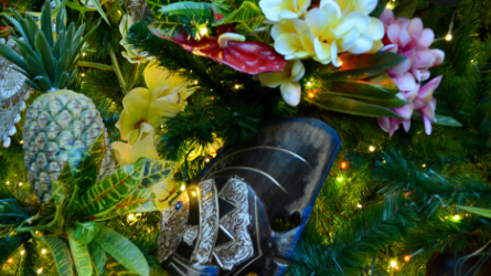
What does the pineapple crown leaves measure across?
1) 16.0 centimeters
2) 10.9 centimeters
2
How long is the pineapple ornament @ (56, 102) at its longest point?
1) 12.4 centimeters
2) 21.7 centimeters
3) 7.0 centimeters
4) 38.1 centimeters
2
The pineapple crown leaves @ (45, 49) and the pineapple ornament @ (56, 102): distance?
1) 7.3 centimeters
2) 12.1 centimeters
1
